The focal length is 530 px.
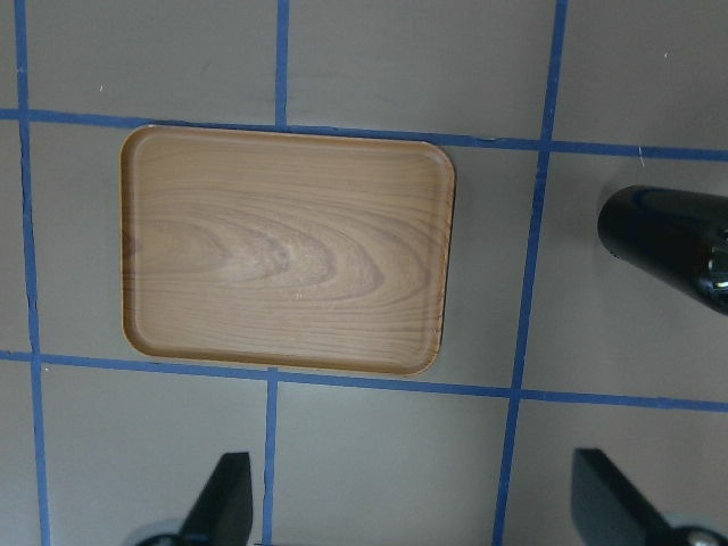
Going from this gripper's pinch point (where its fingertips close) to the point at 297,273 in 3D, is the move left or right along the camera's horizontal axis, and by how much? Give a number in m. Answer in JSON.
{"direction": "left", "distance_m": 0.081}

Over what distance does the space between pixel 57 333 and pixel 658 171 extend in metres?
0.60

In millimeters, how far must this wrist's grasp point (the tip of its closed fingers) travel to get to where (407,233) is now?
351

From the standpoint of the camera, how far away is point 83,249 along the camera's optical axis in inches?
20.21

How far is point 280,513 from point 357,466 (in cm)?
10.0

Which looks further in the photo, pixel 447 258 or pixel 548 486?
pixel 548 486

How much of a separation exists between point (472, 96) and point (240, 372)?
347mm

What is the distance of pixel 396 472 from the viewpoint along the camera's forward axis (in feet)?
1.79

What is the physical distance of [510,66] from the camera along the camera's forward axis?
46.9 cm

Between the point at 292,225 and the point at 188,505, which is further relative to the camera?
the point at 188,505

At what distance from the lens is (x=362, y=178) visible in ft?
1.61

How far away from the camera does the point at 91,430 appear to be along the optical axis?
21.64 inches

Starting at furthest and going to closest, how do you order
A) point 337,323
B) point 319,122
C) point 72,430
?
point 72,430
point 337,323
point 319,122

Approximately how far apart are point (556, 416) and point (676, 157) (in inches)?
10.65

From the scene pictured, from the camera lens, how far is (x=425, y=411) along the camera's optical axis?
0.53m

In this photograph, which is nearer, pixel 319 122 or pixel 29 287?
pixel 319 122

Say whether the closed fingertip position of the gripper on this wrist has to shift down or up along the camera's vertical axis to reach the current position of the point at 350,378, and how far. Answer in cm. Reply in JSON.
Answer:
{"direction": "down", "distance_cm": 4.8}

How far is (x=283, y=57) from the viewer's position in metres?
0.47

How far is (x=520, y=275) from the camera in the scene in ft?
1.65

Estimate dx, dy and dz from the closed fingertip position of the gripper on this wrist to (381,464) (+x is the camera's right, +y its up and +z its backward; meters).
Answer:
(0.001, -0.141, -0.384)

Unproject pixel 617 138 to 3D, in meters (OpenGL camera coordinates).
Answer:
(0.225, 0.121, -0.477)

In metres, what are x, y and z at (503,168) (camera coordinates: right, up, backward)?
(0.124, 0.095, -0.485)

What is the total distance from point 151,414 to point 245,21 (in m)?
0.40

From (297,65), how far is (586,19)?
25.8 cm

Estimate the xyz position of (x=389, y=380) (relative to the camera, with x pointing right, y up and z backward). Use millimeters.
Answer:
(20, -109, -527)

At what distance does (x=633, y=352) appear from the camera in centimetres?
51.3

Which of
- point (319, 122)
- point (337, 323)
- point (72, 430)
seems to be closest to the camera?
point (319, 122)
